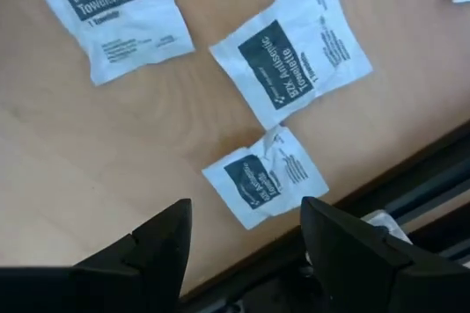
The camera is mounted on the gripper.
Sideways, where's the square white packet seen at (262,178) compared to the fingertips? 1.4 centimetres right, roughly.
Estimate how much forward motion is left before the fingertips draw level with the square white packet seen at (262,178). Around 4.8 centimetres to go.
